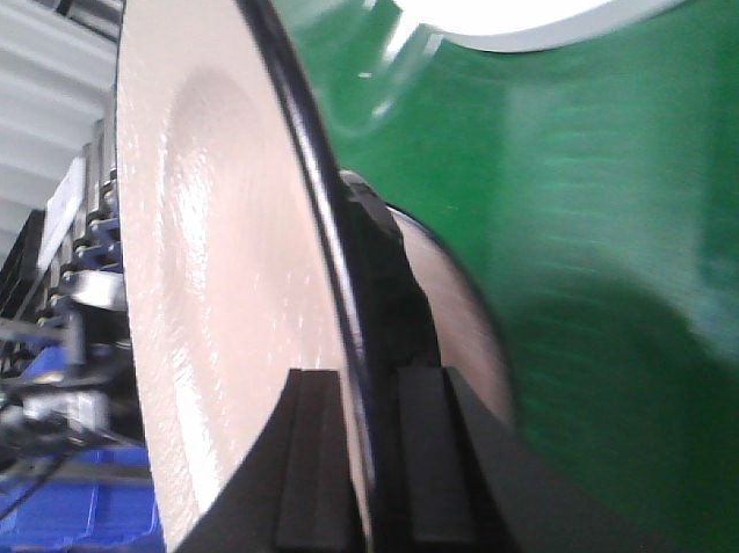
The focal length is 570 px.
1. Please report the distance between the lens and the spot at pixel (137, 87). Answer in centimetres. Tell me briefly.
I'd say 20.2 cm.
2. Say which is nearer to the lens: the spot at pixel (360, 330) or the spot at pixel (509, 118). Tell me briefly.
The closer one is the spot at pixel (360, 330).
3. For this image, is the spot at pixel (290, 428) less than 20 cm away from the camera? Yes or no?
yes
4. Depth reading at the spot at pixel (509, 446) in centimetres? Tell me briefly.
Estimated at 8.5 cm.
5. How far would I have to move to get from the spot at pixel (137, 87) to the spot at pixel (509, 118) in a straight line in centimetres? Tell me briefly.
The distance is about 30.4 cm.
